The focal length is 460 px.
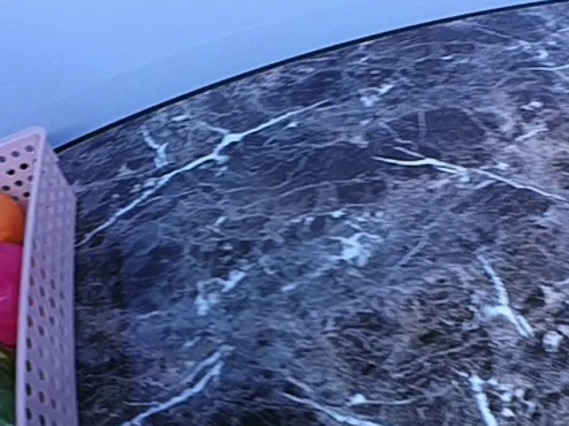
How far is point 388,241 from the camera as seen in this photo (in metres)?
0.339

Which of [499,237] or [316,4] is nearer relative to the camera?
[499,237]

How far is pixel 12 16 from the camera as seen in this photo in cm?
35.5

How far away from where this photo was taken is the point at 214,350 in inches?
11.80

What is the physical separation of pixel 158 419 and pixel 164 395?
0.057ft

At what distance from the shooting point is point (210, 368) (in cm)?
29.2

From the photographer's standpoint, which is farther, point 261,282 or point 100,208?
point 100,208

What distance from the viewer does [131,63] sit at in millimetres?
448

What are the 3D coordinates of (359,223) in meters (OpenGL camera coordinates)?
(0.058, -0.008, -0.351)

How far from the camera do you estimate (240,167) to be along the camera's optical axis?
400 mm

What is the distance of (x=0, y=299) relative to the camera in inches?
10.44

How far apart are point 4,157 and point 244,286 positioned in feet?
0.778

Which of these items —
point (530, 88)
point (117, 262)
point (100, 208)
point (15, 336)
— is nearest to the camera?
point (15, 336)

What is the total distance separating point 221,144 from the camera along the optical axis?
0.420 m

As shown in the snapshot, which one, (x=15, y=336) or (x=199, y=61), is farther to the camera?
(x=199, y=61)

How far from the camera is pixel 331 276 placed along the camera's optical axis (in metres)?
0.326

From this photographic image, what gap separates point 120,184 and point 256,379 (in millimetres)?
224

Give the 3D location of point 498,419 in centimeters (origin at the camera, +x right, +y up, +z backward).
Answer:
(13.7, -12.7, -24.9)

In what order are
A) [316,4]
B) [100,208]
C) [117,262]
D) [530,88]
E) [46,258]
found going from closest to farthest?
[46,258] < [117,262] < [100,208] < [530,88] < [316,4]

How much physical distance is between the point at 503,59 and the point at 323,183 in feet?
0.921

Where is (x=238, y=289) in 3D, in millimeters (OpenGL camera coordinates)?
(-33, -55, -327)

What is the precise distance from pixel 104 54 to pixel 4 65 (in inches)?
4.06

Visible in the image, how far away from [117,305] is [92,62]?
0.840 feet
